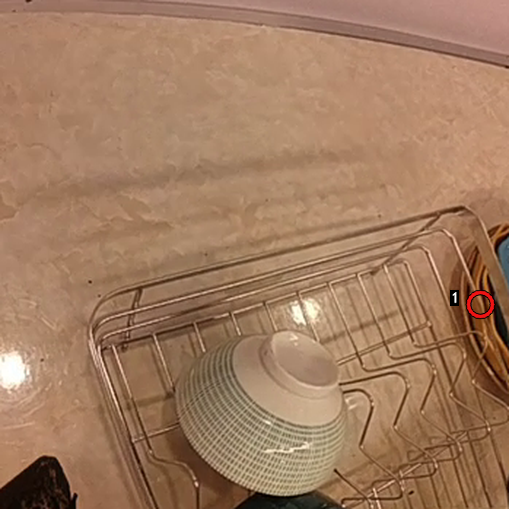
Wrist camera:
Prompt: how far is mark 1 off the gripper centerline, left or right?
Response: 19 centimeters right

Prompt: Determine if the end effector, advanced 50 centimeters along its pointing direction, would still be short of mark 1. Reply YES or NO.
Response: NO

